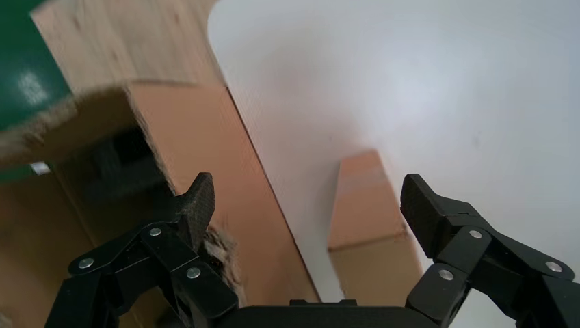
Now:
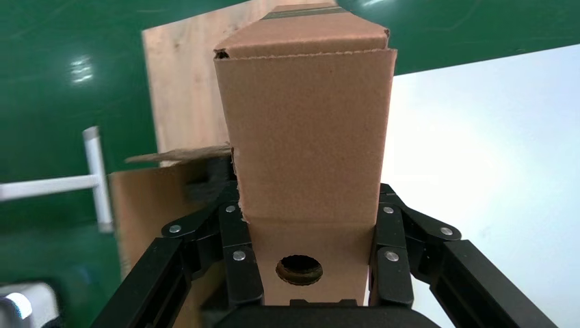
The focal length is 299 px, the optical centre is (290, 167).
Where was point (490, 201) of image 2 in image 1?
[471, 104]
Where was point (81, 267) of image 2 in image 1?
hidden
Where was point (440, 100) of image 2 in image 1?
out of view
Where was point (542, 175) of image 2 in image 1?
[534, 46]
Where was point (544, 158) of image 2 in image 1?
[532, 19]
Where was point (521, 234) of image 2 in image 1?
[521, 136]
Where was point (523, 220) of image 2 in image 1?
[520, 116]
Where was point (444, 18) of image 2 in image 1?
out of view
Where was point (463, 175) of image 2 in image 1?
[425, 78]
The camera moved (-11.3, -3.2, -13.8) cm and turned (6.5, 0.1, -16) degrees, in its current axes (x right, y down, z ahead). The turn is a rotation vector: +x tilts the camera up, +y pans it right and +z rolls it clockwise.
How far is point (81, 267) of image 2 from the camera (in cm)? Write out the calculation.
In image 1: hidden, so can't triangulate
Estimated depth ≈ 154.3 cm
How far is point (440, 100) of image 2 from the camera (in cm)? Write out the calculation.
In image 1: out of view, so can't triangulate
Estimated depth ≈ 49.0 cm
